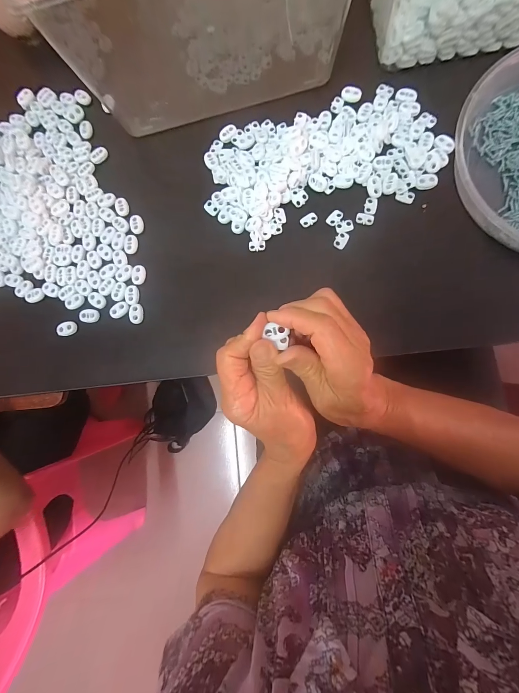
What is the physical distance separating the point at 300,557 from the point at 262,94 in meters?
0.493

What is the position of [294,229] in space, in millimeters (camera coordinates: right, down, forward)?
(40, -130, 321)

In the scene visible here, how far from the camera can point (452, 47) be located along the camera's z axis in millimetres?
313

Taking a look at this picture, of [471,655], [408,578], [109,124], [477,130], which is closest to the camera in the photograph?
[471,655]

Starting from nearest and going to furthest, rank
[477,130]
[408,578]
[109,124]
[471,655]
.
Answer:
[471,655], [408,578], [477,130], [109,124]

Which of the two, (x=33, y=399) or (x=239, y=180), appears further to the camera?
(x=33, y=399)

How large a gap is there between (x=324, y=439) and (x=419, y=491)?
0.149 meters

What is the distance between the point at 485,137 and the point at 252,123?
0.256 m

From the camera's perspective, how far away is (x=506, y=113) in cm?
30.8

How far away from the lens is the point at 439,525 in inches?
8.96

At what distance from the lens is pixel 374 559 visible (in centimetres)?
22.9

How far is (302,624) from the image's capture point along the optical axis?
0.206 m

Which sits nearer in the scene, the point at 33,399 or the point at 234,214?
the point at 234,214

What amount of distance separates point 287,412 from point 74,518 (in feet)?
2.736

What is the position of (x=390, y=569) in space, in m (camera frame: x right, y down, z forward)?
(0.099, 0.168, 0.217)

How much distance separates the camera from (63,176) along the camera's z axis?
0.351 metres

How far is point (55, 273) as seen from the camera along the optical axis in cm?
33.8

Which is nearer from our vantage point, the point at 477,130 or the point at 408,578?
the point at 408,578

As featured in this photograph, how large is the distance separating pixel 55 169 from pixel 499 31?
52.2 cm

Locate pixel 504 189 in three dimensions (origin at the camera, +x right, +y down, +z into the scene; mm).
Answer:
(257, -164, 302)

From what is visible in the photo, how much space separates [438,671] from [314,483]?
19.7cm

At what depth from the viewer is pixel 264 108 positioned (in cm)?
34.2

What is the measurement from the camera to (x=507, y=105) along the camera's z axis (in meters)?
0.309
